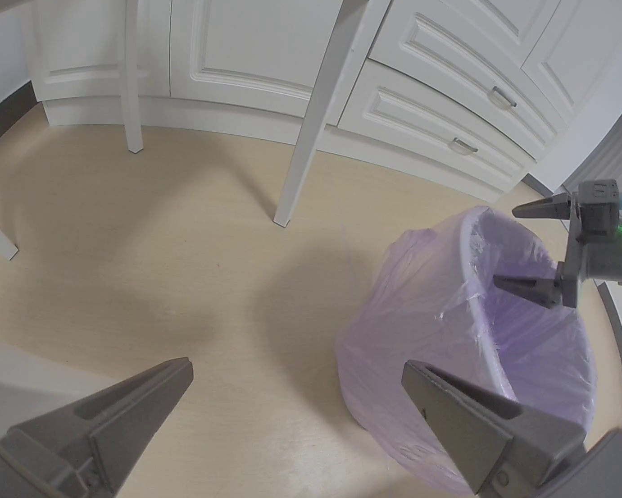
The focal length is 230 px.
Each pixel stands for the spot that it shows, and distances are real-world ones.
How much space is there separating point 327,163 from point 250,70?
289mm

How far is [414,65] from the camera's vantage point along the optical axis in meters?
0.414

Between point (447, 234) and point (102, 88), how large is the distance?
27.33 inches

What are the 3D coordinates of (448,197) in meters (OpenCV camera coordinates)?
(0.467, -0.174, 0.720)

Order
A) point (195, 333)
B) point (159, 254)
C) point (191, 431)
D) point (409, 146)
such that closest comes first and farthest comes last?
point (191, 431) → point (195, 333) → point (159, 254) → point (409, 146)

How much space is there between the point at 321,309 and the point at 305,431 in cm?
17.3

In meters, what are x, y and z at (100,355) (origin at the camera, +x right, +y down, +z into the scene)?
(-0.259, 0.134, 0.206)

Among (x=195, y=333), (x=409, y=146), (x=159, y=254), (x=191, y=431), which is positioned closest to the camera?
(x=191, y=431)

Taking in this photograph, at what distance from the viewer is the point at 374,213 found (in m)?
0.528

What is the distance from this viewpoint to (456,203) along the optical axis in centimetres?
71.4

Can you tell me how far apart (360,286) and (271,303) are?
0.158m

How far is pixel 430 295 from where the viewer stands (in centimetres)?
14.0

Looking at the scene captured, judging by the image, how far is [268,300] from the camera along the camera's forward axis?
0.330 meters

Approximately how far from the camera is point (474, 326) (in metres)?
0.105

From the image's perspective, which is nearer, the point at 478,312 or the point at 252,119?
the point at 478,312

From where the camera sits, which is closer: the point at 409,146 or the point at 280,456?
the point at 280,456

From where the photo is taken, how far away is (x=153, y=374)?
0.069m

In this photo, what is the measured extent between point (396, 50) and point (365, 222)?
1.258ft

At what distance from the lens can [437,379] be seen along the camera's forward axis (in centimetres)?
7.1

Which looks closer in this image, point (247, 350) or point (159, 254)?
point (247, 350)

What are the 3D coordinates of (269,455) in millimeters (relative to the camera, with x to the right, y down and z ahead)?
(-45, 243, 214)

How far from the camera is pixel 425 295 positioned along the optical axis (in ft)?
0.469

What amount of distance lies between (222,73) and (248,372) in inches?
21.76
